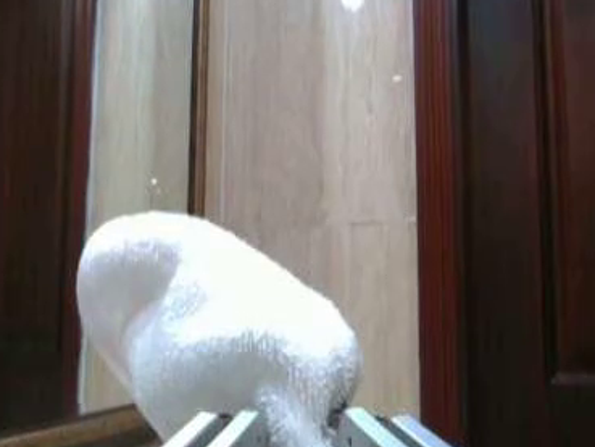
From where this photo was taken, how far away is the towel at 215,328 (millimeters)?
about 192 millimeters
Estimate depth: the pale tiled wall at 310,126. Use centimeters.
about 98.9 centimeters
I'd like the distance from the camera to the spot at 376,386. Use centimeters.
about 88.2 centimeters
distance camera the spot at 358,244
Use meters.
about 0.926 meters
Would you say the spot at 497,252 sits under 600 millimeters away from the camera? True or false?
false
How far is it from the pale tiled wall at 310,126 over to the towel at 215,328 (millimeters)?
about 816 millimeters
